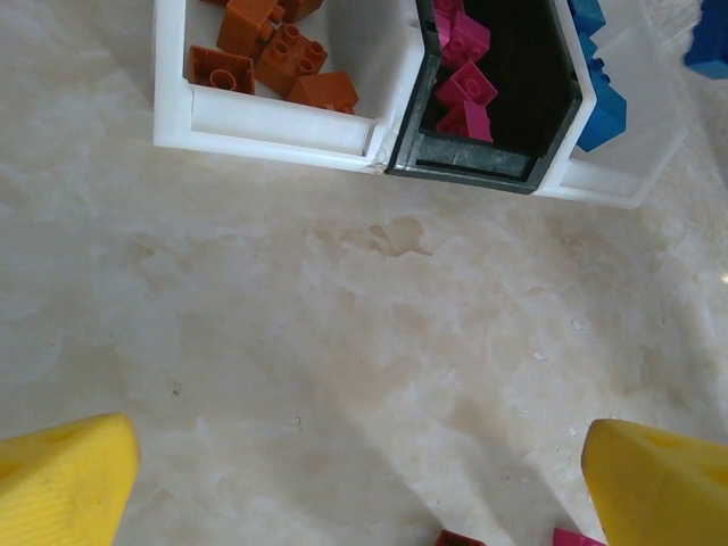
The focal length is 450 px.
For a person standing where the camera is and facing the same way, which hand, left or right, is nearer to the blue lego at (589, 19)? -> Right.
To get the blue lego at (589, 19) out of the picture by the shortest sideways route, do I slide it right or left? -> Right.
